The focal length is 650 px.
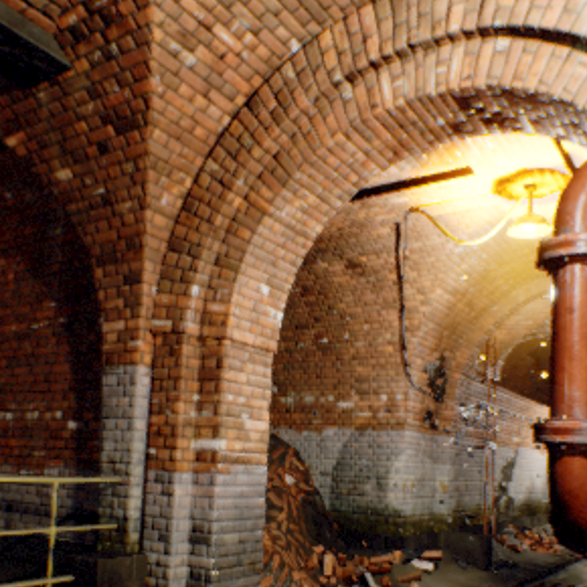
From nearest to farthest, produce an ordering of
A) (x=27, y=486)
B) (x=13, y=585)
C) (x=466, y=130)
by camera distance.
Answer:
(x=13, y=585), (x=466, y=130), (x=27, y=486)

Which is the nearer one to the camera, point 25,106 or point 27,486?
point 25,106

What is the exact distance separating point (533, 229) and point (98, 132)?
4532 millimetres

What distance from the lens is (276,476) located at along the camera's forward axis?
31.9 ft

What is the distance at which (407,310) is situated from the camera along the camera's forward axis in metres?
9.49

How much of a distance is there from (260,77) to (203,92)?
473 mm

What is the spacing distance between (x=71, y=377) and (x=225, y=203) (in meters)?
2.28

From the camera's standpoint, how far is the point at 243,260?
5251 mm

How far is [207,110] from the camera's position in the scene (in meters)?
5.31

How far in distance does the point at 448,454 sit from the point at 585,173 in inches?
295

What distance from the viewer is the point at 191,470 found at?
5.06 metres

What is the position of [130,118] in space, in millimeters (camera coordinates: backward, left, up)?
(-5130, 1212, 1232)

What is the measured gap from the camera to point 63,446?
5912mm

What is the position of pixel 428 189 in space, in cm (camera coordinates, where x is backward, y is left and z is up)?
(-739, -145, 105)

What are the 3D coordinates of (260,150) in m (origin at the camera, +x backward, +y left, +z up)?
(-5.22, 0.26, 1.02)

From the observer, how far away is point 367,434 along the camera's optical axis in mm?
9832

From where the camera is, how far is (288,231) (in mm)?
5504

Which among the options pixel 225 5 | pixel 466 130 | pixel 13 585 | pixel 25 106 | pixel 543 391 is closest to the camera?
pixel 13 585

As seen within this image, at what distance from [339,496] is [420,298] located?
3.32m

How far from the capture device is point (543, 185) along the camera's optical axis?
7178 millimetres

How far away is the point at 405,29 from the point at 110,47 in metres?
2.02

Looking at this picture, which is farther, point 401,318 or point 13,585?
point 401,318

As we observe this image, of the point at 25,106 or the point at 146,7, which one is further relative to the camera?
the point at 25,106
